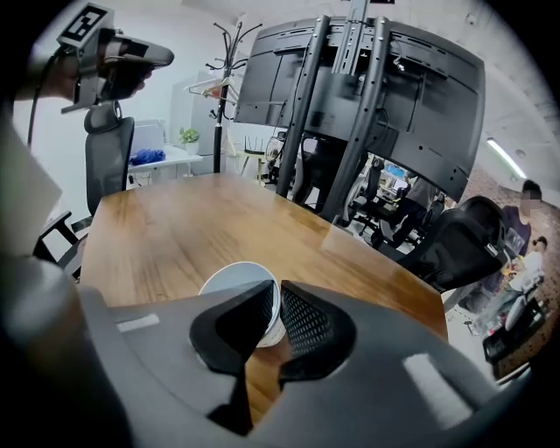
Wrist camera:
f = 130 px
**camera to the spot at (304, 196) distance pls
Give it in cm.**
Approximately 108.5 cm.

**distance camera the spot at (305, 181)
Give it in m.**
Approximately 1.073 m.

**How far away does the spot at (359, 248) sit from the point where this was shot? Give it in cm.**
Approximately 32.5 cm.

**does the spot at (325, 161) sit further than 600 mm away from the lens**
Yes.

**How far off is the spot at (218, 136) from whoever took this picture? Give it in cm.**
Approximately 72.1 cm.

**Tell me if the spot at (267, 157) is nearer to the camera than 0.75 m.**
No.

